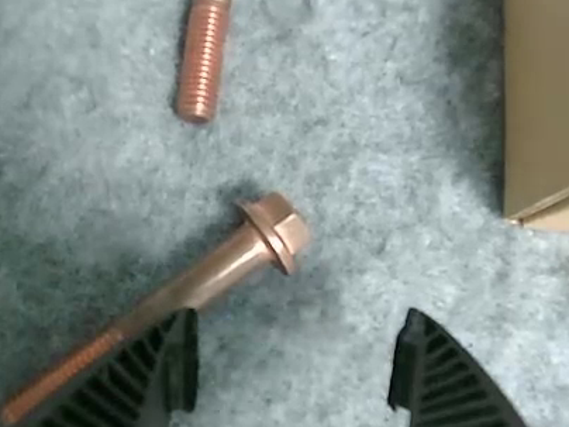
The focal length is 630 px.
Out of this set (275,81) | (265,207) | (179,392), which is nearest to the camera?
(179,392)

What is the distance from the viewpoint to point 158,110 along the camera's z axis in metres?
0.145

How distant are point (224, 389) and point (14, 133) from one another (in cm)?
7.3

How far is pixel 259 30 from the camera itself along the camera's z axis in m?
0.154

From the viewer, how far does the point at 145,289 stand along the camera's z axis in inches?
5.36

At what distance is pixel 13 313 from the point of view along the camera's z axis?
5.14 inches

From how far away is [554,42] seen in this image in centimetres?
13.7

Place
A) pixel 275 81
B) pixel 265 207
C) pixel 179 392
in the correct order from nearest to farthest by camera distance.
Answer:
pixel 179 392, pixel 265 207, pixel 275 81

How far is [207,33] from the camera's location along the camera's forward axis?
0.144 metres

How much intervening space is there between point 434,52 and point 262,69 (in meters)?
0.043

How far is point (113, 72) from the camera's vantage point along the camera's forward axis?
146 mm

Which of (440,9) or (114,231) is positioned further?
(440,9)

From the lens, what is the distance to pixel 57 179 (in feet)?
0.454

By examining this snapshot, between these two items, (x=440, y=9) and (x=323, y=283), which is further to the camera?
(x=440, y=9)

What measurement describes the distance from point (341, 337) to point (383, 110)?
0.179 feet

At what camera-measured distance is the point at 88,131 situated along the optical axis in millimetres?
142

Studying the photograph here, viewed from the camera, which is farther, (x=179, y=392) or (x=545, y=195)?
(x=545, y=195)

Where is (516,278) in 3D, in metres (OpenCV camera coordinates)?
(0.053, 0.015, 0.149)

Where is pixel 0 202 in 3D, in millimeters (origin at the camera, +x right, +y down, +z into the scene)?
(-62, -2, 135)

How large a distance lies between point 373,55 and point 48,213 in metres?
0.085

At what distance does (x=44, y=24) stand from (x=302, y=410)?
0.105m

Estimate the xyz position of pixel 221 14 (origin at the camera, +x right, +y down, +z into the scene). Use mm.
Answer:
(-15, -46, 147)

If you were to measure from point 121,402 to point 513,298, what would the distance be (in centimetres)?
9.3
